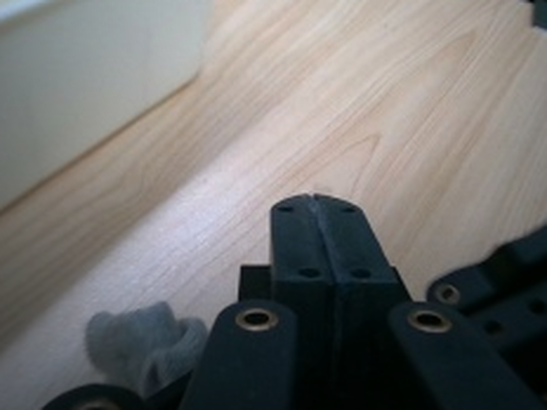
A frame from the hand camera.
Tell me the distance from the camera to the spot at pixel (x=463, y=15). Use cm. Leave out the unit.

35.6

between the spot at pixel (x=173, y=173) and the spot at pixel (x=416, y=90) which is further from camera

spot at pixel (x=416, y=90)

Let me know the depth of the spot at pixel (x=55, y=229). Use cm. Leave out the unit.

18.6

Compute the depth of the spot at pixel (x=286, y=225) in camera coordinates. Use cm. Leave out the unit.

9.7

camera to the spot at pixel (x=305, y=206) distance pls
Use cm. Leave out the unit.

11.1

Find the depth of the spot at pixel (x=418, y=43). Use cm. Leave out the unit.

32.0

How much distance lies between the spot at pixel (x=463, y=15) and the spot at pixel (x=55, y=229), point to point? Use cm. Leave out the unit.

30.5

